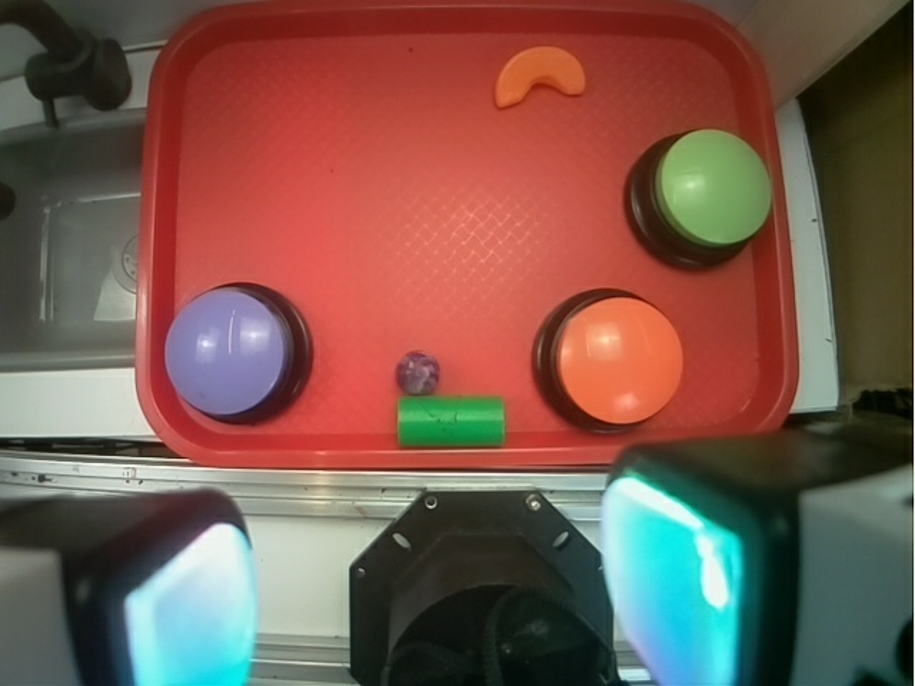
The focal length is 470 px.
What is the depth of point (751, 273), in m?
0.30
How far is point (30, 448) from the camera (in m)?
0.29
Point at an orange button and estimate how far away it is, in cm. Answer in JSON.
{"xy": [618, 360], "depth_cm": 25.7}
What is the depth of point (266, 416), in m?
0.28
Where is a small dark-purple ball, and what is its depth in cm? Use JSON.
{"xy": [416, 372], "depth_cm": 27.3}
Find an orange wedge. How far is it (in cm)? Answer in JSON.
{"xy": [539, 76], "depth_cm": 30.2}
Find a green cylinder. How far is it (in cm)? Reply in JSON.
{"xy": [449, 420], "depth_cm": 26.3}
